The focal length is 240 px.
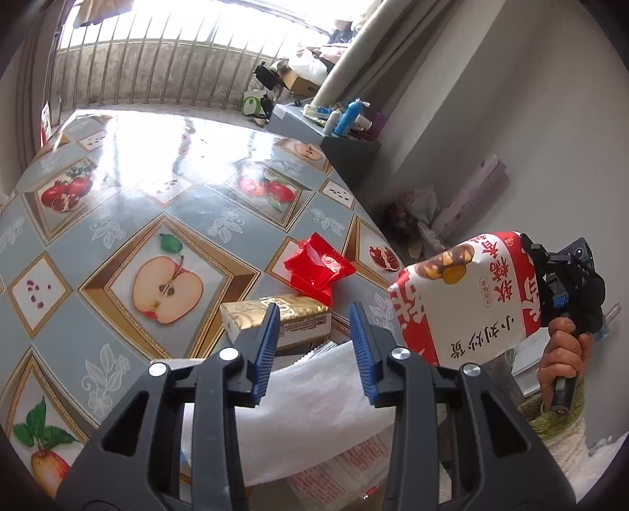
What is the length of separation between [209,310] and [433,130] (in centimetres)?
149.1

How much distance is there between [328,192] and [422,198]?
1.333 metres

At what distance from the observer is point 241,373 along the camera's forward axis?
71 mm

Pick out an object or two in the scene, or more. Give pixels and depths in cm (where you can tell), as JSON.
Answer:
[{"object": "white sheet", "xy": [309, 412]}, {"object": "gold-and-white carton", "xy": [302, 322]}, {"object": "table", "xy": [118, 219], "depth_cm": 19.6}, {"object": "crumpled red wrapper", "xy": [315, 270], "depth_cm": 25.3}, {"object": "red-and-white chestnut snack bag", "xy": [467, 302]}]

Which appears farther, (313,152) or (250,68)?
(250,68)

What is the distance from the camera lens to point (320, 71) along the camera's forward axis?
3.963ft

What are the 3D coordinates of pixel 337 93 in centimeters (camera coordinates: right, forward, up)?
(12.5, 120.5, 93.0)

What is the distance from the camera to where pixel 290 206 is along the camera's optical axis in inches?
13.42

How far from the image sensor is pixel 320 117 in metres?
1.039

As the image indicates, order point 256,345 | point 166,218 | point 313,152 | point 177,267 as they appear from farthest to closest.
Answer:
point 313,152 → point 166,218 → point 177,267 → point 256,345

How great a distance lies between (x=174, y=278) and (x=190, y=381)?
0.154m

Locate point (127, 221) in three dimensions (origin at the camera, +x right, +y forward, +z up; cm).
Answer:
(-20.3, 20.2, 3.3)

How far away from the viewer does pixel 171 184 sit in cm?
26.8

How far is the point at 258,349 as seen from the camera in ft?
0.271

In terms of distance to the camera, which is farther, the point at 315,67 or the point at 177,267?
the point at 315,67

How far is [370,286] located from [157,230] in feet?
0.854

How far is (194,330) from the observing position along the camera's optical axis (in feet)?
0.563

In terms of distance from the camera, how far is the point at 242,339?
0.290 feet
